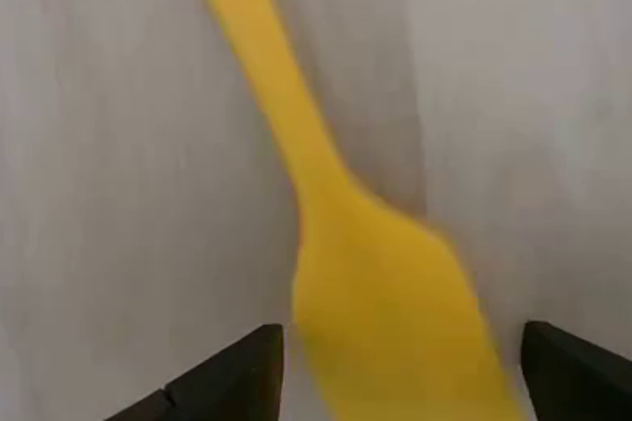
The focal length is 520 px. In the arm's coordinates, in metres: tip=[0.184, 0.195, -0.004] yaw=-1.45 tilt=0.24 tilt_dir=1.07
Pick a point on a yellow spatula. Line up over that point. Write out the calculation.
Yellow spatula: at (381, 341)
Going straight down, the gripper lands at: (403, 339)
Error right in the image ≈ -0.005 m
Error up in the image ≈ 0.000 m
Image right, in the arm's axes = (cos(yaw), sin(yaw)) = (cos(-1.45), sin(-1.45)) = (0.121, -0.993)
Image up, in the arm's axes = (-sin(yaw), cos(yaw)) = (0.993, 0.121)
Move = error right × image right + error up × image up = -0.005 × (0.121, -0.993) + 0.000 × (0.993, 0.121) = (-0.001, 0.005) m
Target = tip + move = (0.184, 0.195) + (-0.001, 0.005) = (0.183, 0.200) m
Distance to move = √((-0.001)² + 0.005²) = 0.005 m
Lined up to begin with (within 0.02 m)? 0.005 < 0.02, so yes
